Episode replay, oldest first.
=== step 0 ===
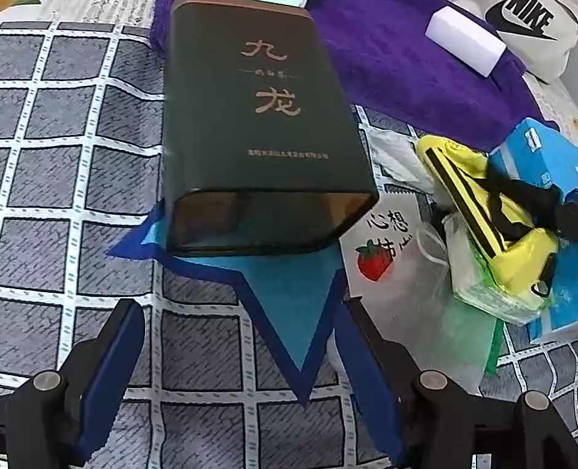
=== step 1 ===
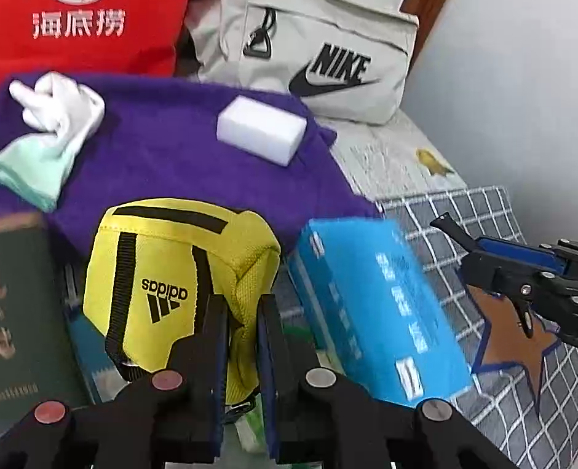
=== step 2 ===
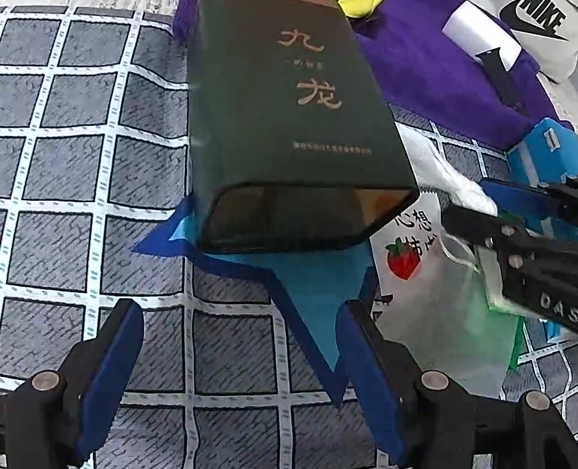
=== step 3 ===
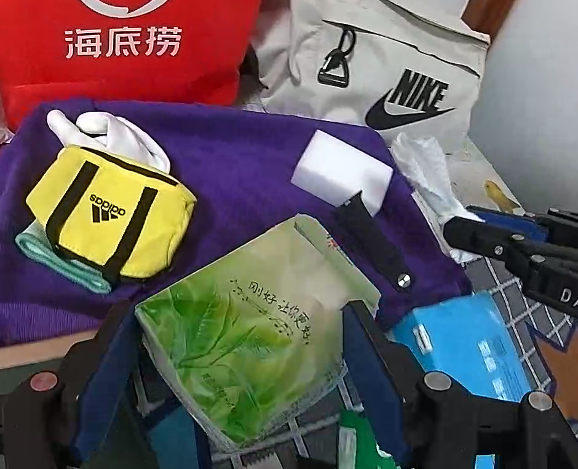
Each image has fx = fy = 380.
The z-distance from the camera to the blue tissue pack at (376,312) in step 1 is 244 mm.
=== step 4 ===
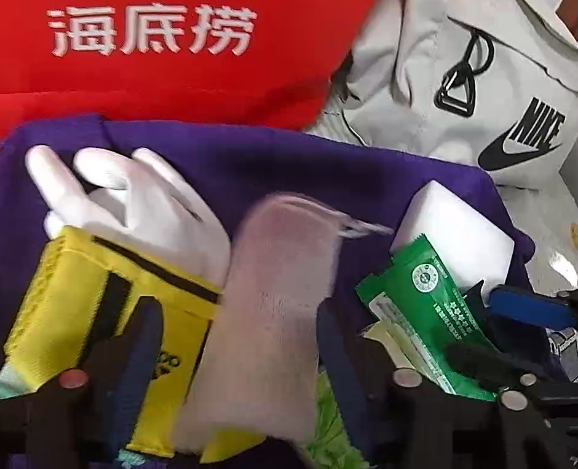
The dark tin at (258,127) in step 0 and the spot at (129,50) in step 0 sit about 120 mm from each other.
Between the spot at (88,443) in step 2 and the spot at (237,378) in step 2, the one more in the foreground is the spot at (88,443) in step 2.
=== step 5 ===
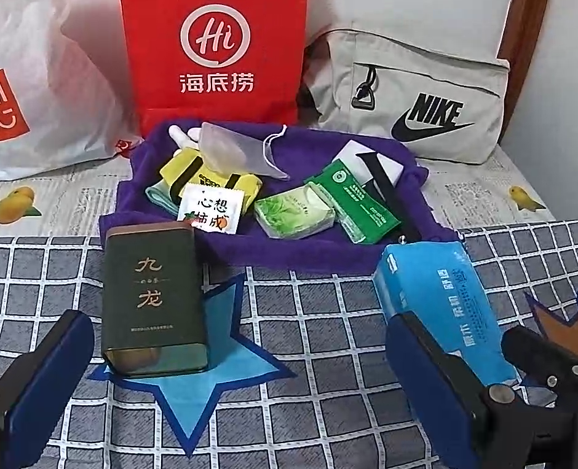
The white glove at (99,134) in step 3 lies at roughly 253 mm from the camera.
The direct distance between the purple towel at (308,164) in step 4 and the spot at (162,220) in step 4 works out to 103 mm.
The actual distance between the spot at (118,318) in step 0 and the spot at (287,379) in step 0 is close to 87 mm.
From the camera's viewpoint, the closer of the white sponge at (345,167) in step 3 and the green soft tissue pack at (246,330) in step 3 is the green soft tissue pack.
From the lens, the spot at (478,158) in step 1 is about 645 mm away.
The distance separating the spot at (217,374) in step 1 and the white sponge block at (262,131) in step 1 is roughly 313 mm.
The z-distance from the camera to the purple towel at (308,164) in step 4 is 225 mm.
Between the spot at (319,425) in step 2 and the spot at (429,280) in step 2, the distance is 95 mm.
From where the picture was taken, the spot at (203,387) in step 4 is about 132 mm away.
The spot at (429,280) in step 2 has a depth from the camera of 192 mm.
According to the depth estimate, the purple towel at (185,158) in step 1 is 344 mm from the camera.
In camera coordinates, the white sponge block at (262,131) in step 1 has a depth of 361 mm.
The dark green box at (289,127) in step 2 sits 125 mm from the camera.
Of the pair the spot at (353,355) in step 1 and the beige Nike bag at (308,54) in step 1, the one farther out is the beige Nike bag at (308,54) in step 1.
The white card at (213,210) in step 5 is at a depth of 379 mm.
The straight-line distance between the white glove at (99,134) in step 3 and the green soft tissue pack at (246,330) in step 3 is 214 mm.
